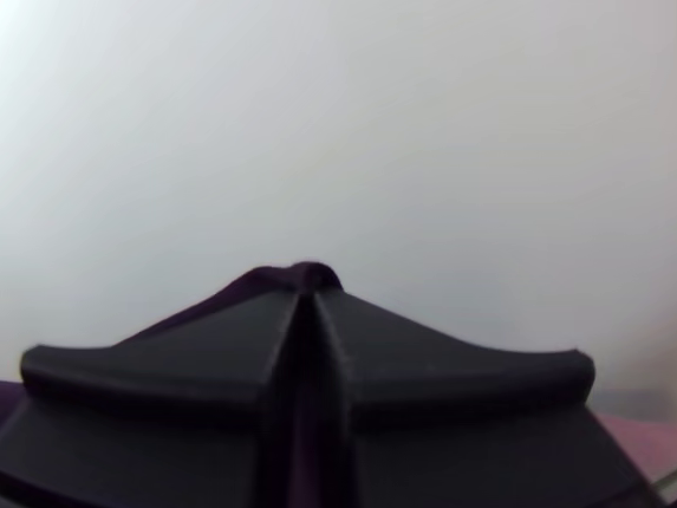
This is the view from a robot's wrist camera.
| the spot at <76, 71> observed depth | 463 mm. |
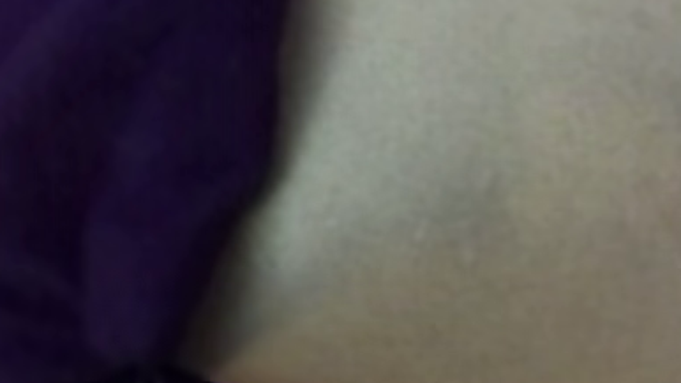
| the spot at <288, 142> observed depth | 98 mm. |
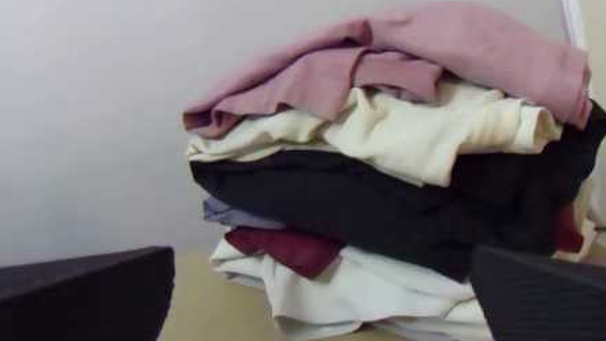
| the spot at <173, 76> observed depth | 607 mm. |
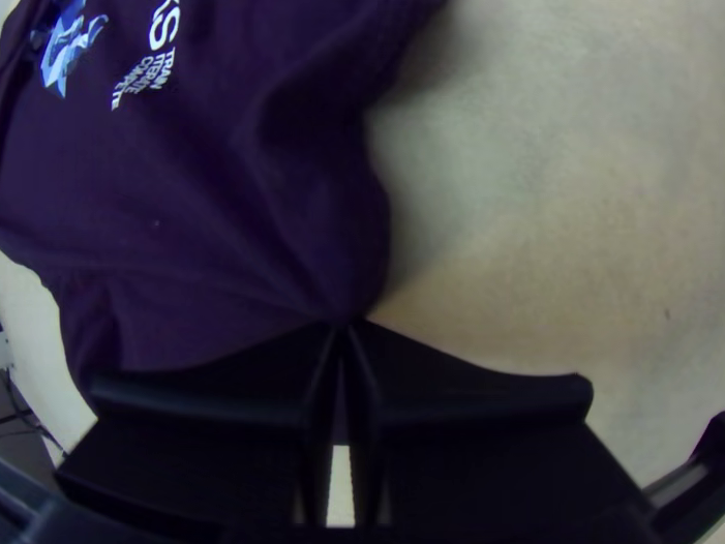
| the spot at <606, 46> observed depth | 77 mm. |
